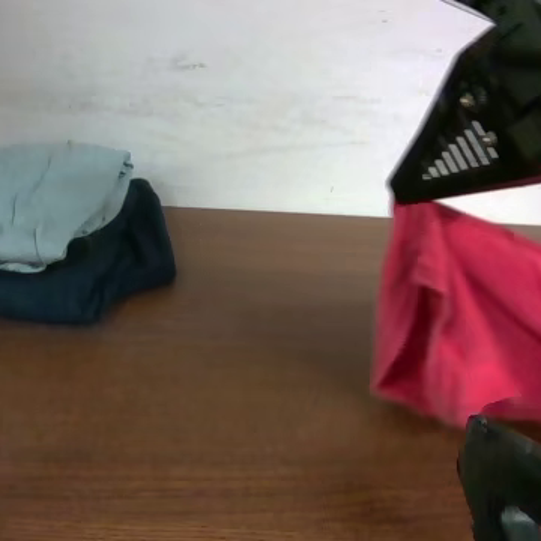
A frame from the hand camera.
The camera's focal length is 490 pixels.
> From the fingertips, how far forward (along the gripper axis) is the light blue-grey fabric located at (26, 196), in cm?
Approximately 34.9 centimetres.
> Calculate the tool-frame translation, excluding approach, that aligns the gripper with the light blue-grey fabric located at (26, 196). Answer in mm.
Go 179 millimetres to the left and 59 millimetres down.
